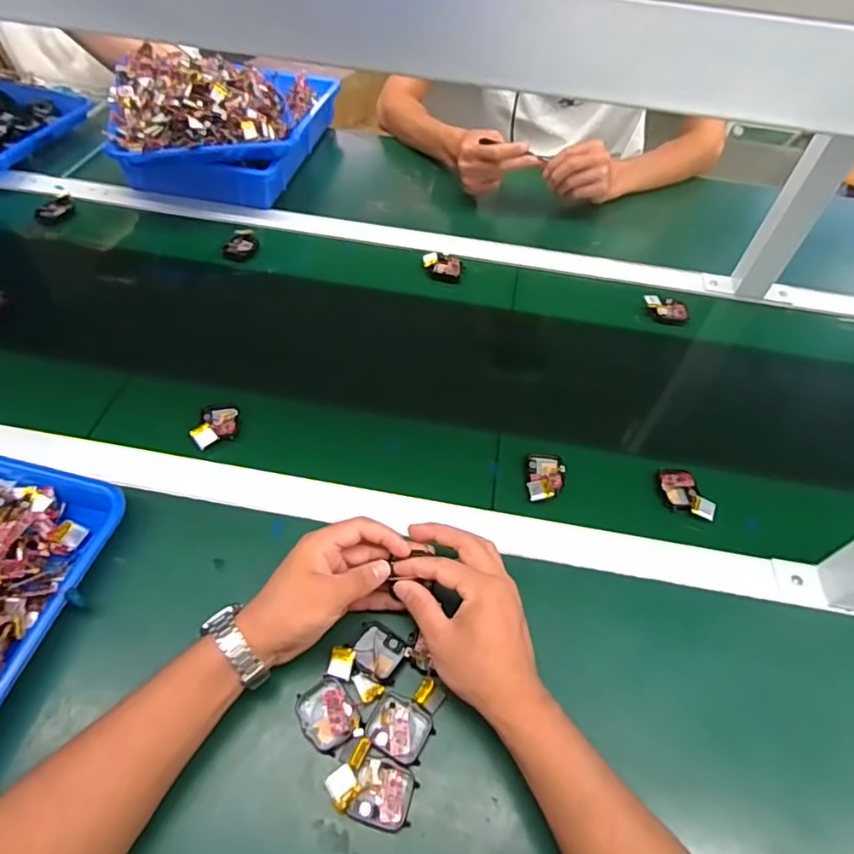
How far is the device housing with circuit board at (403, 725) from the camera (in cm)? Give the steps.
Edges: (370, 714), (426, 742)
True size ≈ 4.7 cm
Size in pixels = √((426 - 370)² + (742 - 714)²) = 63 px
Focal length ≈ 560 px
Distance = focal length · true size / size in pixels = 560 · 4.7 / 63 = 41.8 cm
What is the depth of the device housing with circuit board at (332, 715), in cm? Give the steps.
Edges: (309, 689), (347, 741)
True size ≈ 4.8 cm
Size in pixels = √((347 - 309)² + (741 - 689)²) = 64 px
Distance = focal length · true size / size in pixels = 560 · 4.8 / 64 = 42.0 cm
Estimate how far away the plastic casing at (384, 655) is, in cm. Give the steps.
Edges: (358, 638), (400, 666)
True size ≈ 4.1 cm
Size in pixels = √((400 - 358)² + (666 - 638)²) = 50 px
Distance = focal length · true size / size in pixels = 560 · 4.1 / 50 = 45.9 cm
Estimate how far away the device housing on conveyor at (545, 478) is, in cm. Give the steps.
Edges: (542, 455), (542, 502)
True size ≈ 4.7 cm
Size in pixels = 502 - 455 = 47 px
Distance = focal length · true size / size in pixels = 560 · 4.7 / 47 = 56.0 cm
